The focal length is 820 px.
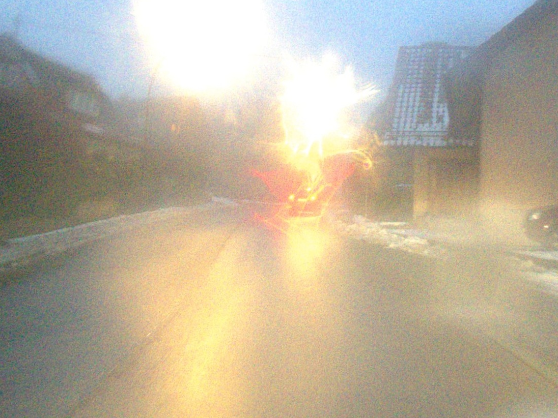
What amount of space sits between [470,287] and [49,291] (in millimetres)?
6502

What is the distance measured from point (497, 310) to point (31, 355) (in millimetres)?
5884

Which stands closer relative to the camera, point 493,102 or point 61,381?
point 61,381

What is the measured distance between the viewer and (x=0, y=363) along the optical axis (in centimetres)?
753

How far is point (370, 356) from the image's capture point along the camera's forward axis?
7772 millimetres

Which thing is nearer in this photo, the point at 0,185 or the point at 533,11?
the point at 0,185

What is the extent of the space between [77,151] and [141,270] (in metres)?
11.7

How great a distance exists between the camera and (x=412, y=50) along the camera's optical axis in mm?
35632

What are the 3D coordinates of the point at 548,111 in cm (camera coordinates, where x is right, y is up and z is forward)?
(757, 262, 2247)

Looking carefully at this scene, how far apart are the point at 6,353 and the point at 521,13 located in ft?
57.9

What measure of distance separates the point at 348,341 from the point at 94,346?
251 cm

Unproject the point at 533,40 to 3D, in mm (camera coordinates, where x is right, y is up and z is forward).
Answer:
(7188, 4551, 22665)

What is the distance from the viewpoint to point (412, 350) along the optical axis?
8.09 meters

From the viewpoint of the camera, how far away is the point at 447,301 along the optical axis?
11634 millimetres

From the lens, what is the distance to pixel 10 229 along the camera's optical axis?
20.8 meters

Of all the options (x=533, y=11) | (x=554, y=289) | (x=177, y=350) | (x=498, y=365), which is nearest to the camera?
(x=498, y=365)

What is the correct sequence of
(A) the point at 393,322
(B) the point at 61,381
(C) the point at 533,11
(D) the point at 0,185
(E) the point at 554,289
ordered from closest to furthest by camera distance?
(B) the point at 61,381 < (A) the point at 393,322 < (E) the point at 554,289 < (D) the point at 0,185 < (C) the point at 533,11

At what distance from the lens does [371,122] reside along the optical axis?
152 ft

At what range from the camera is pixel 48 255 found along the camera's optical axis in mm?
18361

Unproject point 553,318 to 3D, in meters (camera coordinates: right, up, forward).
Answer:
(3.48, -1.33, 10.23)

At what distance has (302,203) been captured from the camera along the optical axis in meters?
48.9

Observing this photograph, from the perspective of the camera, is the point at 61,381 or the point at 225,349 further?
the point at 225,349

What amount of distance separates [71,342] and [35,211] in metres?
14.7
